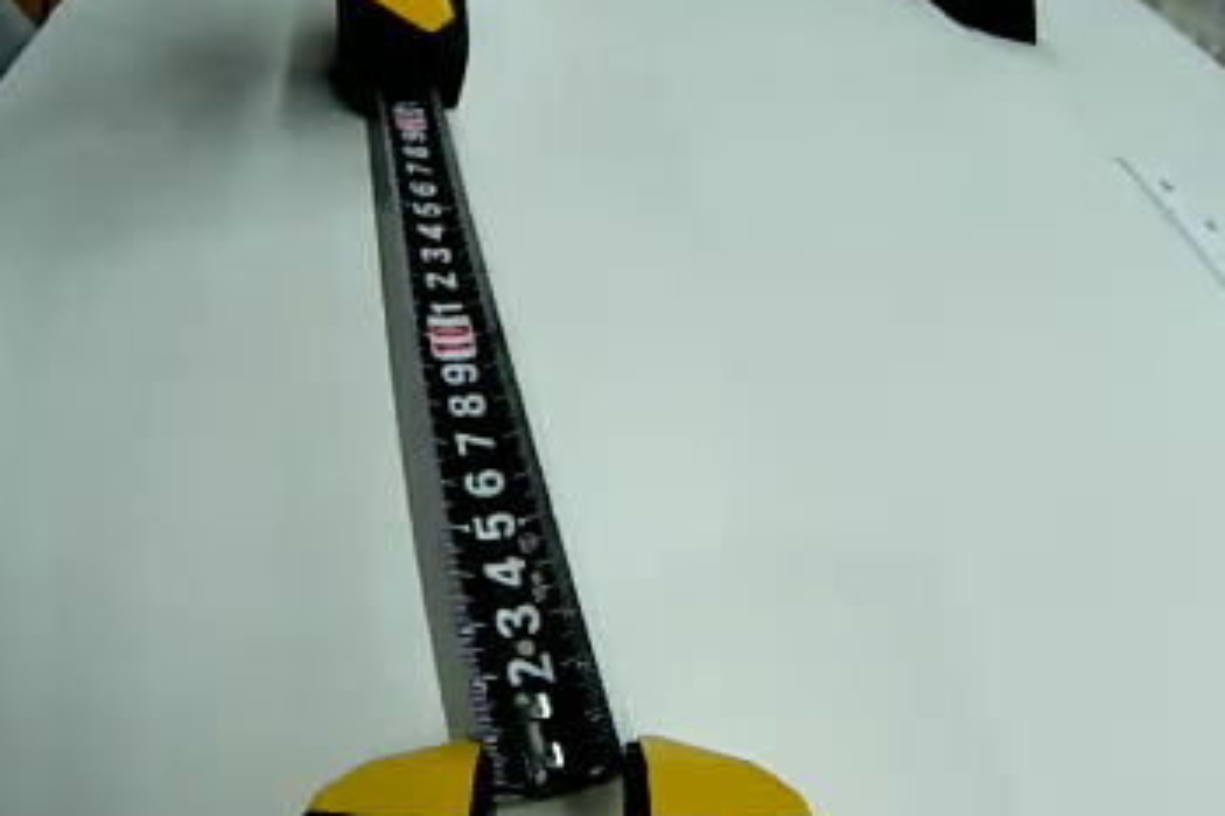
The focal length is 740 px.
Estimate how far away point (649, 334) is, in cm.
19.8
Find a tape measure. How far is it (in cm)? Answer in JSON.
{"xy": [540, 719], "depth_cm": 11.6}
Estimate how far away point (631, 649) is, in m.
0.145
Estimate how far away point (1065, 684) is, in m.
0.143
